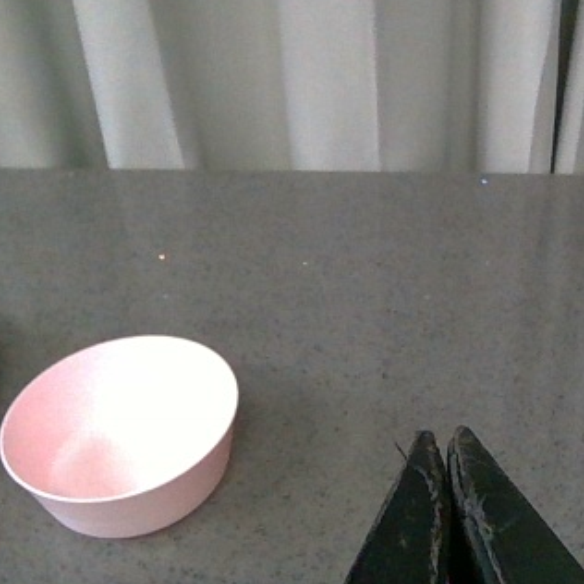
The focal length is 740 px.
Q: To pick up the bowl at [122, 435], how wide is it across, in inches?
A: 4.7 in
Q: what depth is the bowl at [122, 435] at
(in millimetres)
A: 425 mm
